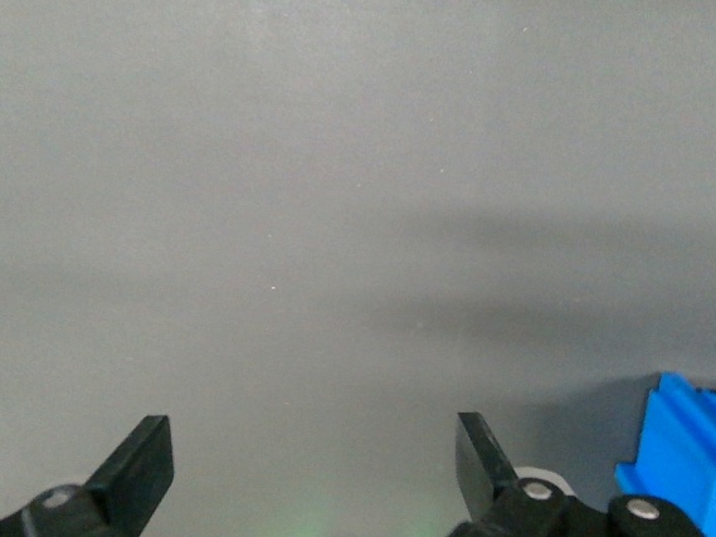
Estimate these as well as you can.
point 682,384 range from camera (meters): 0.48
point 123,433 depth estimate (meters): 0.60
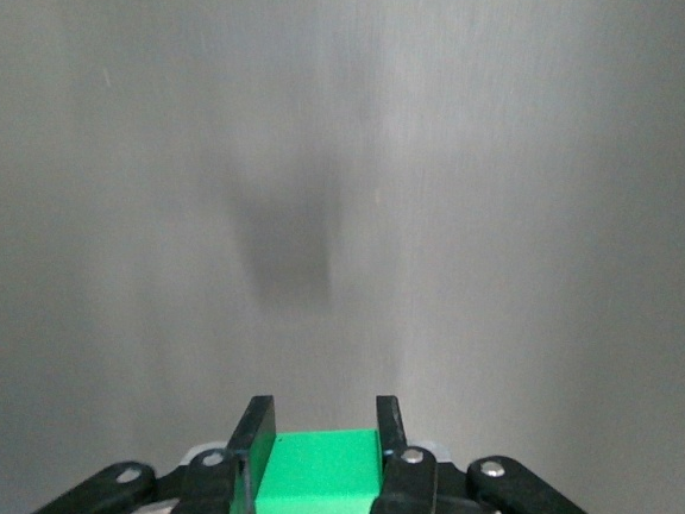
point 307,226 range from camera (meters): 0.23
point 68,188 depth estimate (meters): 0.22
